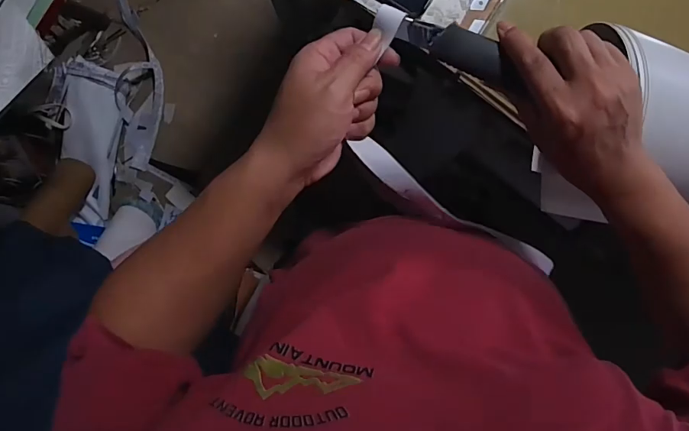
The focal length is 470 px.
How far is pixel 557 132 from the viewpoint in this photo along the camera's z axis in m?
0.281

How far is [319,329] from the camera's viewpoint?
0.293 meters

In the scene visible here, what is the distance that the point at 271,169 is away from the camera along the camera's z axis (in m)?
0.322

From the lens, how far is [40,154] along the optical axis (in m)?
1.210

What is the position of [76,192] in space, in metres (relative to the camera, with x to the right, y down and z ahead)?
(-0.778, -0.031, 1.212)

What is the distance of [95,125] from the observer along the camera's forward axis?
1.270 meters

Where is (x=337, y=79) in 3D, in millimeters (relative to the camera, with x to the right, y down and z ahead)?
(-5, -91, 306)

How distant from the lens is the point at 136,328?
32.9cm

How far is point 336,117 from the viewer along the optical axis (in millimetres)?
313

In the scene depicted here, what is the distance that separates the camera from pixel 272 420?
225 mm

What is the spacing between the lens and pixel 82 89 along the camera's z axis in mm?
1236

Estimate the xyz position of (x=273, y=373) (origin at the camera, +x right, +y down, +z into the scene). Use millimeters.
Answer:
(-40, 92, 256)
